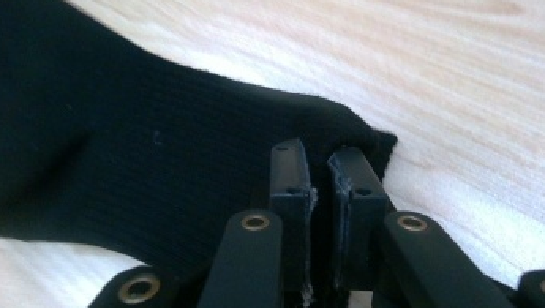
In this image, which is closer: point (310,35) or point (536,116)?

point (536,116)

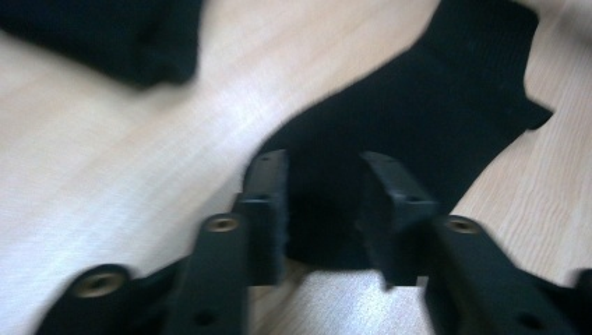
In this image, which is closer: point (423,267) or point (349,210)?

point (423,267)

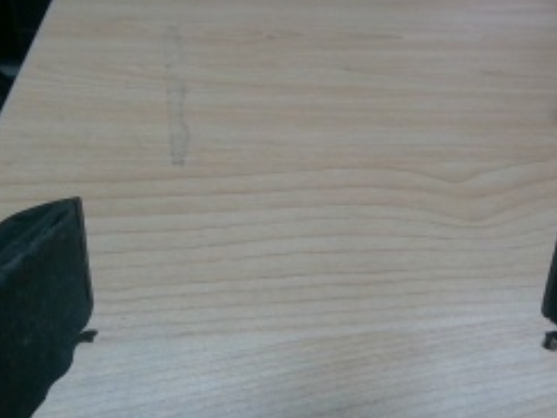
In this image, which is closer: point (42,195) or point (416,170)?

point (42,195)

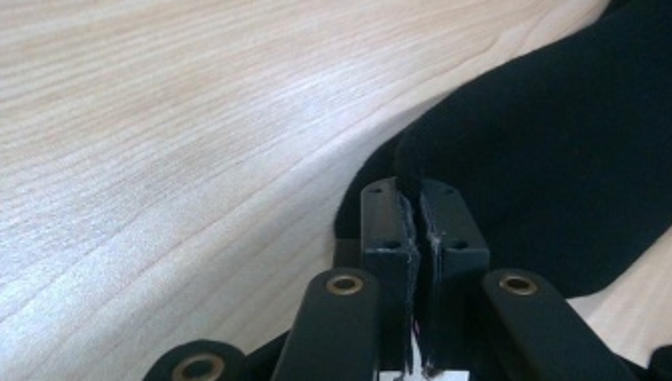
In this image, which is closer: point (141,187) or point (289,93)?

point (141,187)

